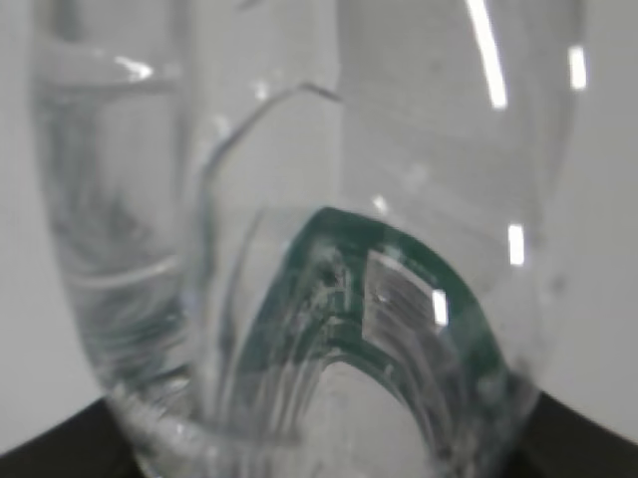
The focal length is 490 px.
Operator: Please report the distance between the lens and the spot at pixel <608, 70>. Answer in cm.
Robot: around 27.1 cm
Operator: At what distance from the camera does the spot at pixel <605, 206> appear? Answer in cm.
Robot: around 27.6 cm
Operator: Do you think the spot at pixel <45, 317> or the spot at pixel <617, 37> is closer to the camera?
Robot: the spot at pixel <617, 37>
